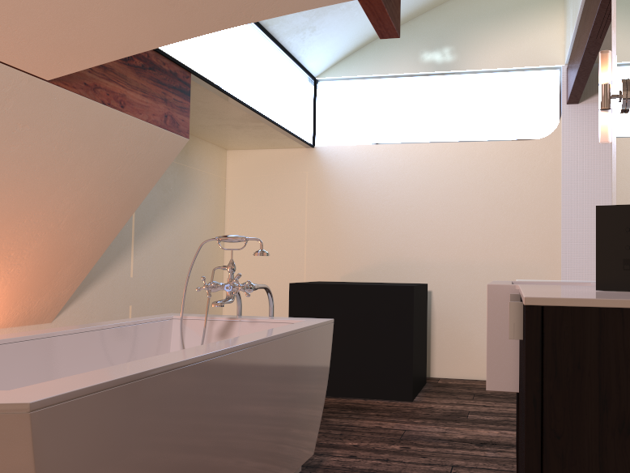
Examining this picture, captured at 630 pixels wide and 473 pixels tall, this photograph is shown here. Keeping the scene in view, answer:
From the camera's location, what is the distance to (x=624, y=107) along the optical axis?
250cm

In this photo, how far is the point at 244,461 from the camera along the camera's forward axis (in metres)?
2.20

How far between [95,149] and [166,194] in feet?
6.87

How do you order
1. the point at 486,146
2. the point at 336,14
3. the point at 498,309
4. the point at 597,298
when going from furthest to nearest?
1. the point at 486,146
2. the point at 336,14
3. the point at 498,309
4. the point at 597,298

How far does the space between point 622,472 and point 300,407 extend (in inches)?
74.2

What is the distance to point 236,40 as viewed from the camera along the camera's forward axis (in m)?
4.60

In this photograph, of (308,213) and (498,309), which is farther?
(308,213)

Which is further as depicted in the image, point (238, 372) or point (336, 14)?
point (336, 14)

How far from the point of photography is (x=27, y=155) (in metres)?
2.85

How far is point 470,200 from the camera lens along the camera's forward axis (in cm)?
579

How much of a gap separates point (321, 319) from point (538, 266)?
9.91 ft

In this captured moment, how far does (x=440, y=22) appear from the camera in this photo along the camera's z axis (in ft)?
19.7

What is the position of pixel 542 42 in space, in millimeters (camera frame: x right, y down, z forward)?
(1835, -1561, 5754)

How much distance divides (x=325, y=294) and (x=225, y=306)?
5.40 ft

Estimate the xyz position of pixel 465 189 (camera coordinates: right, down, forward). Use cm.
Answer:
(122, -38, 581)

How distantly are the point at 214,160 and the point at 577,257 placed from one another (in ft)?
10.1

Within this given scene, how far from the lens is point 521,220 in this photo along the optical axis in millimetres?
5677

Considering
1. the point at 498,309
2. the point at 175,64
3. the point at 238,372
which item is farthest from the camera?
the point at 175,64

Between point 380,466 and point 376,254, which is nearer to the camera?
point 380,466

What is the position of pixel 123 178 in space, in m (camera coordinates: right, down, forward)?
(-0.94, -0.29, 3.55)

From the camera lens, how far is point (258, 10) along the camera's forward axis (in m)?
2.92

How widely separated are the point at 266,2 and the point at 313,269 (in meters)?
3.46

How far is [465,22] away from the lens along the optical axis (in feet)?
19.5
